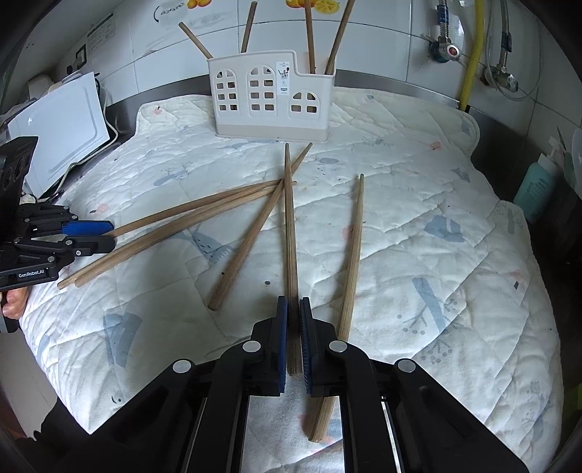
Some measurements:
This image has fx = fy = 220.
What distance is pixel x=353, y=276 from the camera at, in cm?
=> 13.8
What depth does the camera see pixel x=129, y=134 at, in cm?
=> 48.7
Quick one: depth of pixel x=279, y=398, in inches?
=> 3.7
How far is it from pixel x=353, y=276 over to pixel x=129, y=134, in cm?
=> 73.3
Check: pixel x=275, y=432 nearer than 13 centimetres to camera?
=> Yes
